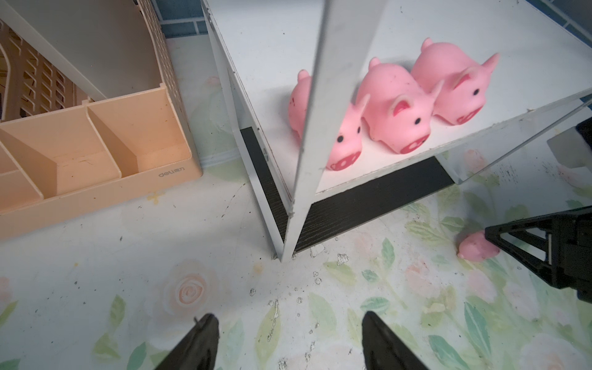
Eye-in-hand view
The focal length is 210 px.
Q1. Which side of the fingers is the pink pig near (x=442, y=62) on, and how far over?
A1. right 0.087 meters

Q2. To aim straight at the pink pig near (x=442, y=62), how far up or down in the end effector's frame should the gripper travel?
A2. up 0.099 meters

Q3. How far is the pink pig near (x=442, y=62) beyond where the jaws currently end, along the gripper axis?
A3. 0.075 meters

